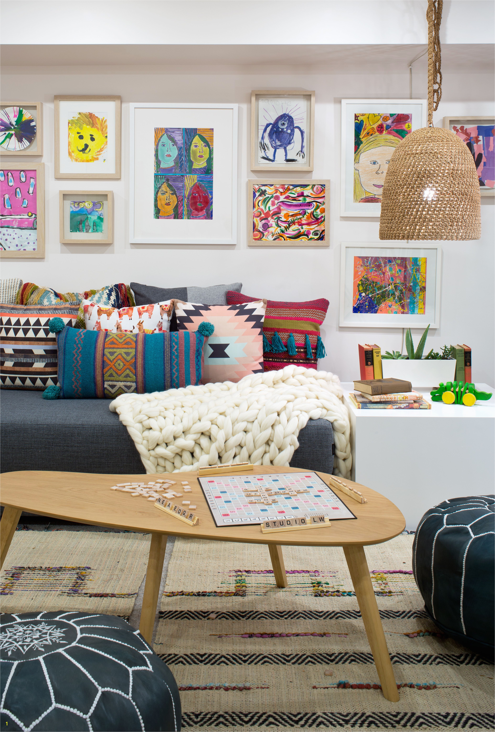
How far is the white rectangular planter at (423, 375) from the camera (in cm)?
237.7
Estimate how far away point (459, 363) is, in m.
2.295
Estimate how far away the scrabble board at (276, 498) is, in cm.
126.2
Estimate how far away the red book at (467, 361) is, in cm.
228.7
